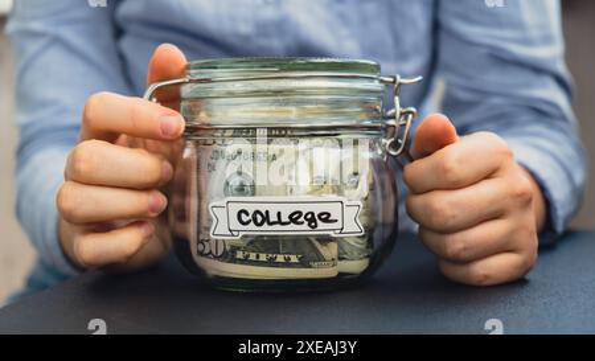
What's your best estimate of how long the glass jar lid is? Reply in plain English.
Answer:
It's about 9.3 centimeters long.
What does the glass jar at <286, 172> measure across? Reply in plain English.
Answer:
Just about 11.7 centimeters.
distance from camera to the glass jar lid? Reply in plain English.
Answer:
It's roughly 52.7 centimeters from the lens.
